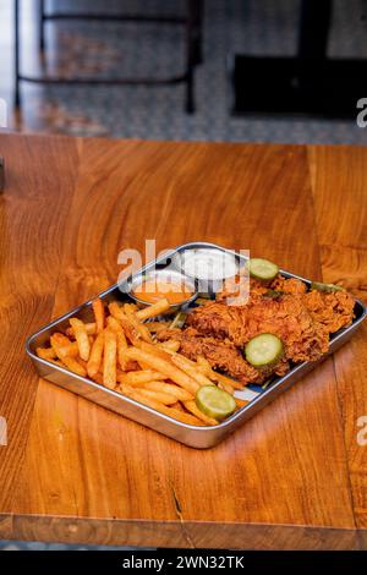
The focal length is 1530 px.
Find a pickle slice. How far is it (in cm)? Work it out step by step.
Pixel: (214, 401)
Edge pixels: (196, 393), (233, 411)
Span in pixels = sqrt((233 - 196)**2 + (411 - 393)**2) = 41 px
Actual span ~ 3.5 cm
Distance = focal length * actual span / span in pixels = 1530 * 3.5 / 41 = 130.6 cm
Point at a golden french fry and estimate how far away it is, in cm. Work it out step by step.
Pixel: (160, 406)
Edge pixels: (120, 388), (202, 425)
Span in pixels = sqrt((202 - 120)**2 + (425 - 388)**2) = 90 px
Actual span ~ 7.8 cm
Distance = focal length * actual span / span in pixels = 1530 * 7.8 / 90 = 132.6 cm
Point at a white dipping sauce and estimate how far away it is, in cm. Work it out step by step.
Pixel: (208, 263)
Edge pixels: (179, 261), (237, 267)
Span in pixels = sqrt((237 - 179)**2 + (267 - 261)**2) = 58 px
Actual span ~ 6.0 cm
Distance = focal length * actual span / span in pixels = 1530 * 6.0 / 58 = 158.3 cm
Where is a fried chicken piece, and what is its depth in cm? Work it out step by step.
Pixel: (266, 321)
Edge pixels: (191, 313), (327, 334)
Span in pixels = sqrt((327 - 191)**2 + (334 - 313)**2) = 138 px
Actual span ~ 12.7 cm
Distance = focal length * actual span / span in pixels = 1530 * 12.7 / 138 = 140.8 cm
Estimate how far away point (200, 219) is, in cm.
173.6
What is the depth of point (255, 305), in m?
1.439
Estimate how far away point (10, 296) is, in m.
1.557
